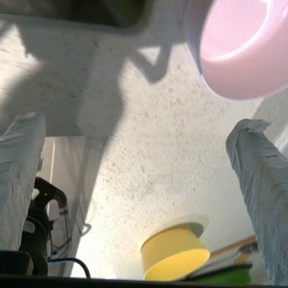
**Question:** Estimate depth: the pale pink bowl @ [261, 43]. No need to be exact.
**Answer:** 25 cm.

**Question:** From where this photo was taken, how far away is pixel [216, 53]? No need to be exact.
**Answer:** 24 cm.

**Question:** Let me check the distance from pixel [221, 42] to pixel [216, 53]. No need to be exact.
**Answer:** 1 cm.

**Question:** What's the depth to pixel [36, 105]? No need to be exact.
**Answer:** 21 cm.

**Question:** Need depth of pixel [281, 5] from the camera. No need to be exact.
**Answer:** 23 cm.

